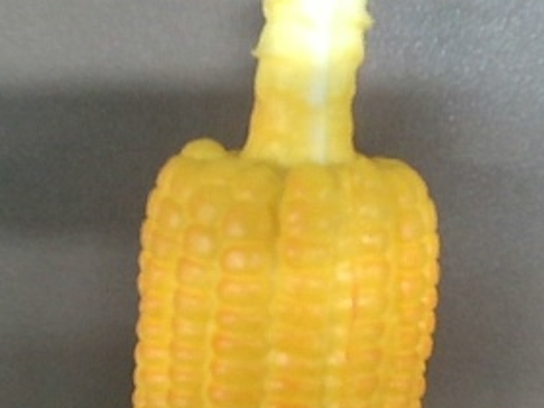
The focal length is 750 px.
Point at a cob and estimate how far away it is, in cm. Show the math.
Location: (283, 378)
Opposite edges: (137, 319), (433, 336)
Apparent size = √((433 − 137)² + (336 − 319)²) = 296 px
Physical size ≈ 4.8 cm
Distance from the camera = focal length × physical size / apparent size = 750 × 4.8 / 296 = 12.2 cm
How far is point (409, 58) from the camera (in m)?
0.142
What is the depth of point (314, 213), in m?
0.109
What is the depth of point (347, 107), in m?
0.121
